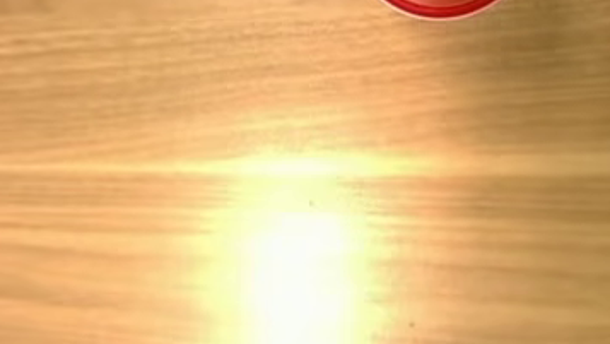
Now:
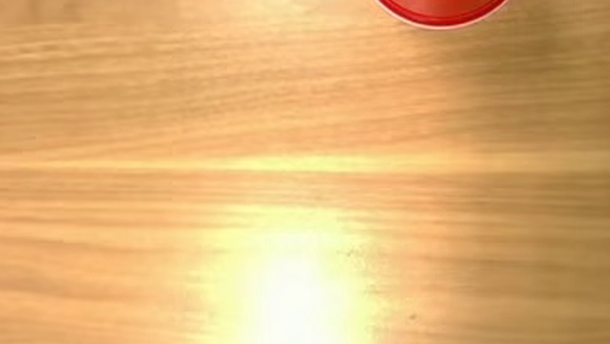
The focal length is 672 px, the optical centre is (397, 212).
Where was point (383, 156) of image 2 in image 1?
[379, 158]
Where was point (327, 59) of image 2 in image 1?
[317, 53]
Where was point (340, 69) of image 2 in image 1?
[332, 65]
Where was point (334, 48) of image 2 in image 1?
[324, 42]
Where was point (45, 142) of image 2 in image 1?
[22, 144]
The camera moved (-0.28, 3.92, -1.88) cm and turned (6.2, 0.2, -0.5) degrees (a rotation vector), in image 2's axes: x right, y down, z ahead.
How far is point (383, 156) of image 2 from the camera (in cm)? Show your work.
Match in image 1: (379, 158)
Lens distortion: small
Corrected for the turn = (379, 158) rotated by (-6.2, -0.2, 0.5) degrees = (377, 231)
Disparity in y = 231 - 156 = 75 px
Pixels from centre = 231 - 212 = 19 px
Depth = (focal length × move down - pixels from centre × move ahead) / disparity = (672 × 3.92 - 19 × (-1.88)) / 75 = (2634.24 - (-35.72)) / 75 = 2669.96 / 75 = 35.6 cm
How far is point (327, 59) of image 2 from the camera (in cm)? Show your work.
Match in image 1: (317, 53)
Lens distortion: small
Corrected for the turn = (317, 53) rotated by (-6.2, -0.2, 0.5) degrees = (317, 127)
Disparity in y = 127 - 59 = 68 px
Pixels from centre = 127 - 212 = -85 px
Depth = (focal length × move down - pixels from centre × move ahead) / disparity = (672 × 3.92 - (-85) × (-1.88)) / 68 = (2634.24 - 159.8) / 68 = 2474.44 / 68 = 36.4 cm
